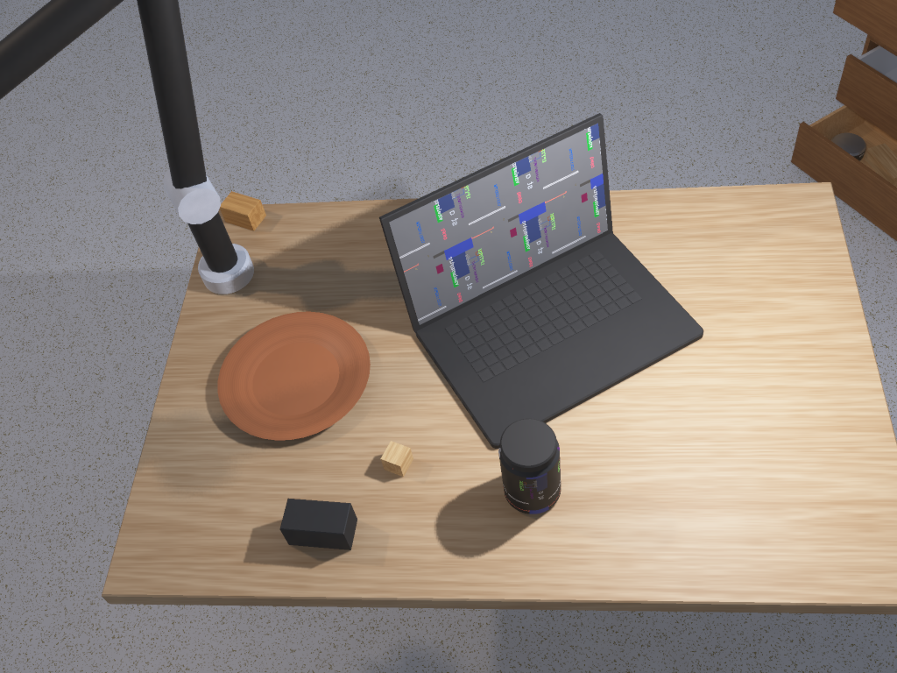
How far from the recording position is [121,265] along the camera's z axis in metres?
2.498

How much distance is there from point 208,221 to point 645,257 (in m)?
0.644

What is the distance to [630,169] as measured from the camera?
8.198 feet

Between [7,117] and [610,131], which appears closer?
[610,131]

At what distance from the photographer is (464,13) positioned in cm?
297.9

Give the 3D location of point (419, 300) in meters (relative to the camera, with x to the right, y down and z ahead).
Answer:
(-0.041, -0.051, 1.353)

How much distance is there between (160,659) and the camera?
1856 millimetres

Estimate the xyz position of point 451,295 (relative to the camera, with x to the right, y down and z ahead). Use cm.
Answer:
(0.4, -5.8, 137.7)

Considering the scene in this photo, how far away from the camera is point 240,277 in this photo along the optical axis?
1.468 m

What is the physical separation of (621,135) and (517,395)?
146.7 cm

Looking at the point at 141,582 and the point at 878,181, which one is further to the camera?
the point at 878,181

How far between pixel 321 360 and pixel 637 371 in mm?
448

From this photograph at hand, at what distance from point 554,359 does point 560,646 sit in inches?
28.02

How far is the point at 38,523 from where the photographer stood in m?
2.065

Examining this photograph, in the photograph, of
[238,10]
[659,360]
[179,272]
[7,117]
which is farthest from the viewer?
[238,10]

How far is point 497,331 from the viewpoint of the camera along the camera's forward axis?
136.9cm

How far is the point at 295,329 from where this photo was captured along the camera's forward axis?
1.415 meters

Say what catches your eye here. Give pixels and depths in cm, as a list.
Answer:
- laptop (531, 284): 141.5 cm
- plate (293, 376): 137.3 cm
